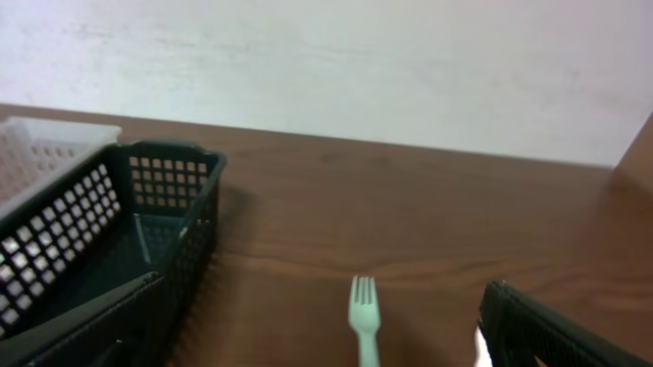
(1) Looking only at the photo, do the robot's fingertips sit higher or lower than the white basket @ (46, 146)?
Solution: lower
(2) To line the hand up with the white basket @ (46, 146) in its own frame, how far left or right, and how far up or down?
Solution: 304 millimeters to the left, then 42 millimeters down
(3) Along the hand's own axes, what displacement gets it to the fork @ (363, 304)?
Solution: 35 millimeters to the right, then 152 millimeters down, then 153 millimeters forward
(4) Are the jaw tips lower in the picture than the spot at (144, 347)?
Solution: no
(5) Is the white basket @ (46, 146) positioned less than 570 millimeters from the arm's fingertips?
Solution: yes
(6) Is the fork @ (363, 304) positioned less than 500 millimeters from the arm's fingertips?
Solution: yes
